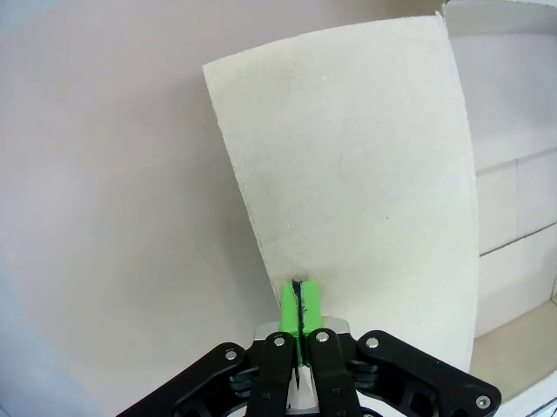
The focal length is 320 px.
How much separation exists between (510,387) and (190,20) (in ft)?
1.55

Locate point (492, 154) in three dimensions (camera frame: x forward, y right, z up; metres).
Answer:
(0.244, 0.202, 0.055)

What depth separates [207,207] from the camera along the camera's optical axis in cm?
26.3

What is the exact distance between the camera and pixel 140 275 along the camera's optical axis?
284 mm

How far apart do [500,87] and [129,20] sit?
13.34 inches

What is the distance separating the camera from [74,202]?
26.1 centimetres

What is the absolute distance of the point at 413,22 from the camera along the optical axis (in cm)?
12.4

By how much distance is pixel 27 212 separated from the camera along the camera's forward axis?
26.4 cm

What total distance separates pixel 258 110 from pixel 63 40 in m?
0.23

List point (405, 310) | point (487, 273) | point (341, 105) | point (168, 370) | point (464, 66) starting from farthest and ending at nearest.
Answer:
point (168, 370) → point (487, 273) → point (464, 66) → point (405, 310) → point (341, 105)

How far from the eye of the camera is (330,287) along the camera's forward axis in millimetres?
164

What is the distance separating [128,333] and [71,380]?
17.6 cm

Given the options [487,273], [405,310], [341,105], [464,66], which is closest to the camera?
[341,105]

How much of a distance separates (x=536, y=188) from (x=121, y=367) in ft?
1.72

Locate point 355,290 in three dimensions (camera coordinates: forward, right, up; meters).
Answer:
(0.164, 0.042, -0.042)

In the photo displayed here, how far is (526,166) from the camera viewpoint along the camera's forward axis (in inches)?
9.79

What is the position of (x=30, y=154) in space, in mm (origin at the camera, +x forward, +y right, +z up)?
(246, -250, 59)

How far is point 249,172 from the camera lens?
149mm

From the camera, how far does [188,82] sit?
0.23 meters

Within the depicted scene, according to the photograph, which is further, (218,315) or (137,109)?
(218,315)

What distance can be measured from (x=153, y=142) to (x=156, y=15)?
4.38 inches

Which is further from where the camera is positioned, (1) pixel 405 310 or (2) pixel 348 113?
(1) pixel 405 310
